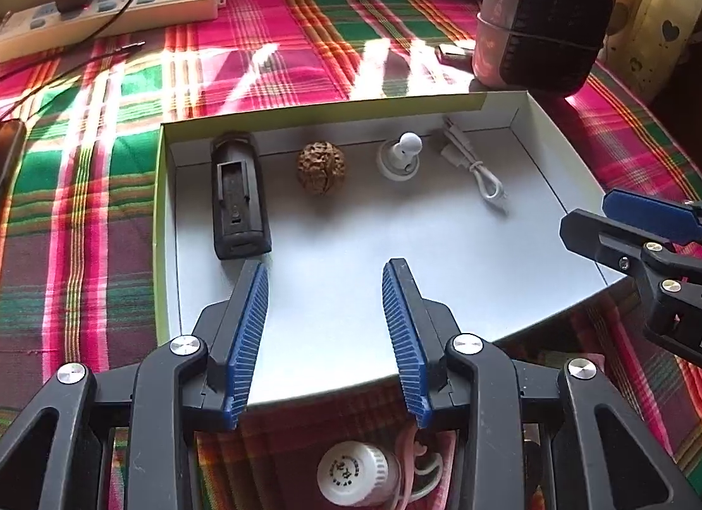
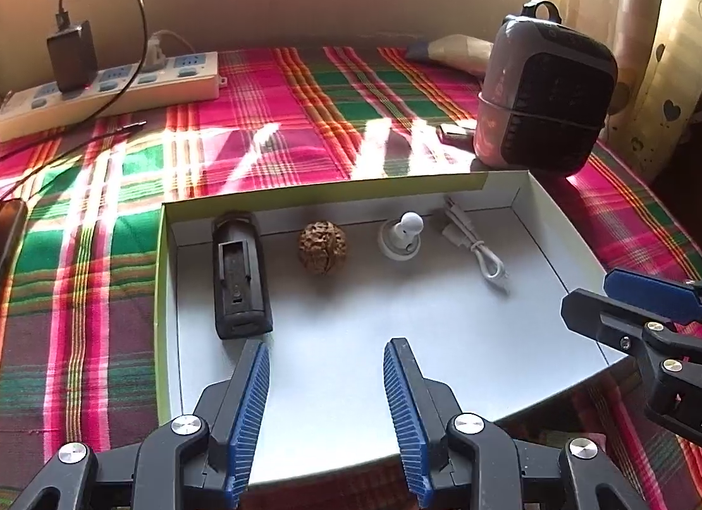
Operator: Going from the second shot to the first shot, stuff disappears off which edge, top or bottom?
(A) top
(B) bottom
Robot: (A)
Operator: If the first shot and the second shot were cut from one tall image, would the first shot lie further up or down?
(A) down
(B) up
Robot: (A)
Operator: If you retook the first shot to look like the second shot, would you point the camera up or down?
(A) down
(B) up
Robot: (B)
